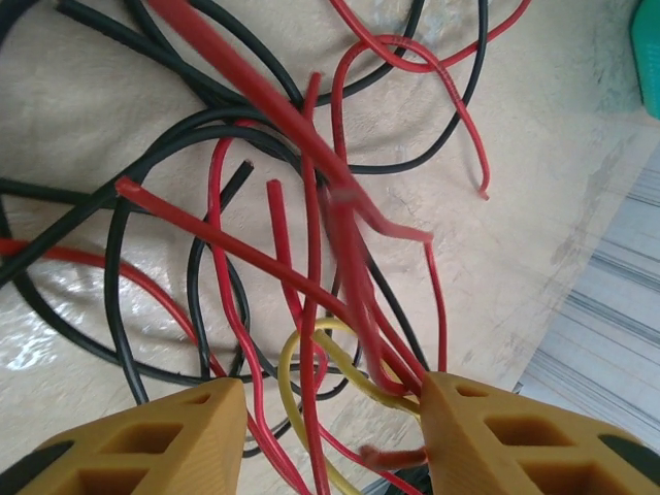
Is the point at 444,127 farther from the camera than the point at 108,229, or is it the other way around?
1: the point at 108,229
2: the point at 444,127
2
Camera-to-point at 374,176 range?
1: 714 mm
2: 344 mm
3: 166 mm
3
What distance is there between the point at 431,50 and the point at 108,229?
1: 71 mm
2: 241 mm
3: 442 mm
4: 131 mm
4
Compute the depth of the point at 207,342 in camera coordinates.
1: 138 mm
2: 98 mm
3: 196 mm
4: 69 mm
1
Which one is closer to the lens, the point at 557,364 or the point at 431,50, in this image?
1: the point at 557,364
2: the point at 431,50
2
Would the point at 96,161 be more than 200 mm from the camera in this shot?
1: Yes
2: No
2
